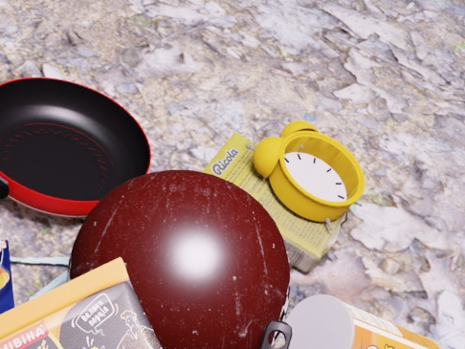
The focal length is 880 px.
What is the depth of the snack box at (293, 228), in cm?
107.4
